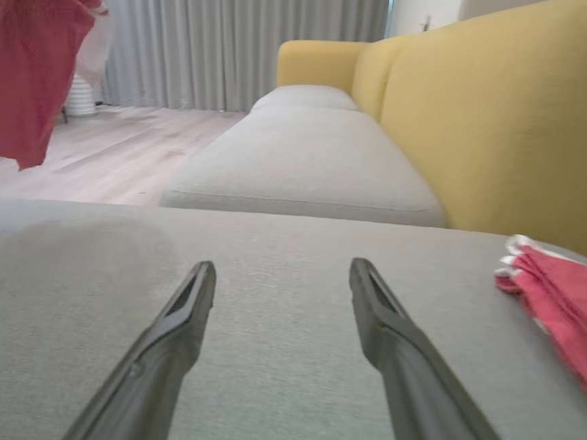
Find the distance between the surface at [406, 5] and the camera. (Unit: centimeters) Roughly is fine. 256 cm
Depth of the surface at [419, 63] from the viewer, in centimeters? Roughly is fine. 104 cm
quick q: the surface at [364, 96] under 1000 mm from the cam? No
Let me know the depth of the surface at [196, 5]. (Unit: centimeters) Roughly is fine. 326 cm
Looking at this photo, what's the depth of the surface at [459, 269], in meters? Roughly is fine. 0.34 m
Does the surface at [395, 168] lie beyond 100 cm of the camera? No
